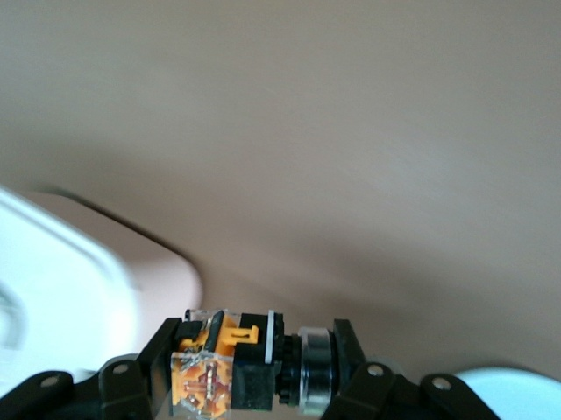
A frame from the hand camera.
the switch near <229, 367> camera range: 4.9 inches
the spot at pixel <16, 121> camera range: 20.3 inches
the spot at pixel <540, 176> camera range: 11.5 inches
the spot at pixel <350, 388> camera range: 4.0 inches
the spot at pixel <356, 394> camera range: 3.9 inches
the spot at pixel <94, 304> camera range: 10.5 inches
